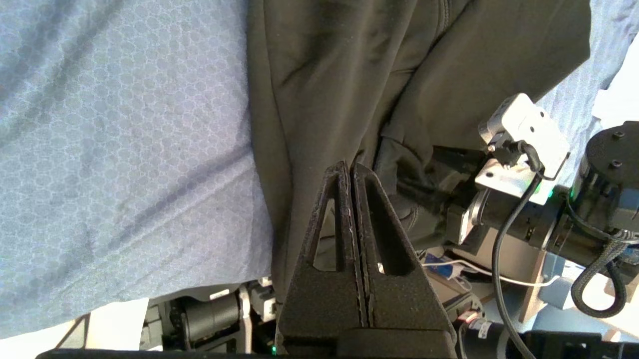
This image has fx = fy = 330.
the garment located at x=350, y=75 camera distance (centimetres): 24
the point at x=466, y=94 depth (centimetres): 39
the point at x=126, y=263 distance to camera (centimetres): 23
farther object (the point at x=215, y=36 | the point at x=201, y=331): point at x=201, y=331
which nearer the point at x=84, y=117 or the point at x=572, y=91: point at x=84, y=117
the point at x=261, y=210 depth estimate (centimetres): 28
